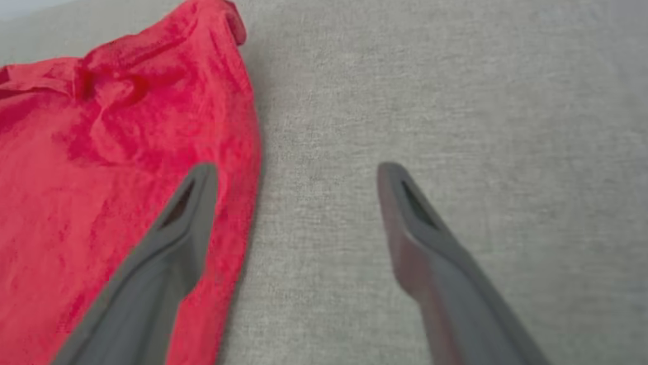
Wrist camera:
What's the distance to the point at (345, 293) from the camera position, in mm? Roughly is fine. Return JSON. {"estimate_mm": 162}
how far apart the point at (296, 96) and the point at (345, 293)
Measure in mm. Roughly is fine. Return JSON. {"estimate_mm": 109}
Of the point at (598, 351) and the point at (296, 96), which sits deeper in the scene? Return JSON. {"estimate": "point at (296, 96)"}
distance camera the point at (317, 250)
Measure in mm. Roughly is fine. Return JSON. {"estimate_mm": 173}
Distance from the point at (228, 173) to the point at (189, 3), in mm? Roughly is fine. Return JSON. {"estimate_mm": 105}
